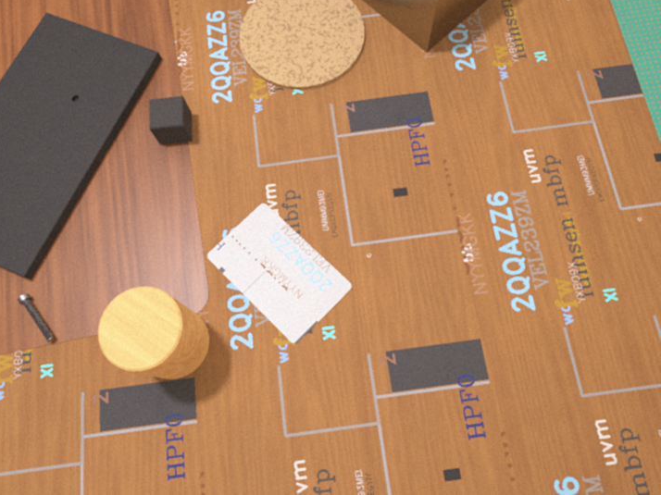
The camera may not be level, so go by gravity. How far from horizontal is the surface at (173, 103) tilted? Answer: roughly 0 degrees
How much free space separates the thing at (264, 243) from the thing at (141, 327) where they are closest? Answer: roughly 3.0 centimeters
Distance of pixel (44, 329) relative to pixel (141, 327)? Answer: roughly 10.1 centimeters
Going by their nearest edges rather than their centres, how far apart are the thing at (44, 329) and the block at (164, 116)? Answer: roughly 13.4 centimeters
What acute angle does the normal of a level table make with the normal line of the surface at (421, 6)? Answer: roughly 90 degrees
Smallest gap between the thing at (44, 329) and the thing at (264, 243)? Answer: roughly 10.9 centimeters
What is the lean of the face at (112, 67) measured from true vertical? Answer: roughly 90 degrees
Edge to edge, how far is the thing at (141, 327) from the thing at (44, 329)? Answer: roughly 5.4 centimeters
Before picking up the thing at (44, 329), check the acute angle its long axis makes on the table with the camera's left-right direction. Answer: roughly 50 degrees
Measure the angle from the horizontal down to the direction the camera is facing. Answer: roughly 73 degrees
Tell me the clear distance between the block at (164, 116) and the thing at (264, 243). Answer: roughly 7.1 centimeters
